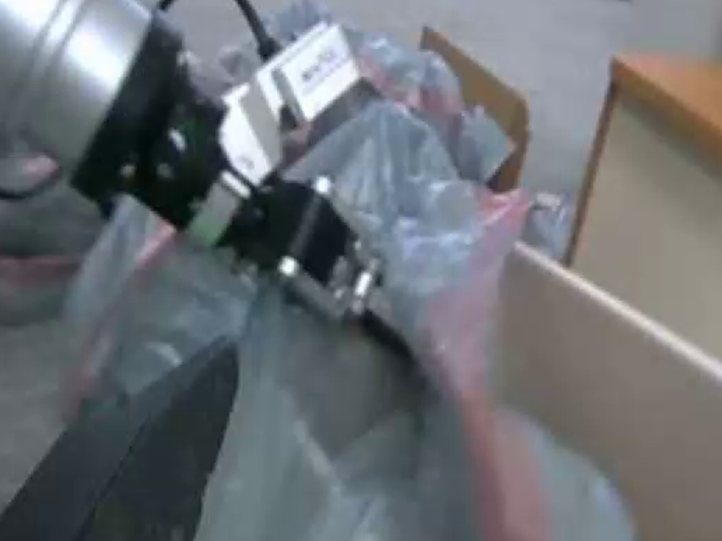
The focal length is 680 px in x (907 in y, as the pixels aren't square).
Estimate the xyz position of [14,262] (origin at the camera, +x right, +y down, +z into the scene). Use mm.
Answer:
(-418, -8, 899)

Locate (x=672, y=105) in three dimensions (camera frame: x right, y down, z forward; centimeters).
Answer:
(24.3, -9.7, 50.3)

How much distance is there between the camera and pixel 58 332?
90.3cm

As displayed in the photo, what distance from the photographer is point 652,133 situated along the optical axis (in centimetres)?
53.5

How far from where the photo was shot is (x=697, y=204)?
50.1cm

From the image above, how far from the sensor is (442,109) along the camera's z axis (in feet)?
3.45

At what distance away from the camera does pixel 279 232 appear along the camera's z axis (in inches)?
12.22

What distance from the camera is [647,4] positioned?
1.19m

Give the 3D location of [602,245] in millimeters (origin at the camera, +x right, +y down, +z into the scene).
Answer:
(219, -17, 595)

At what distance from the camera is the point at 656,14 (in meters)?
1.16

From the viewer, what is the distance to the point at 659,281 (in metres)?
0.54

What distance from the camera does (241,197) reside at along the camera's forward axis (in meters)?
0.31
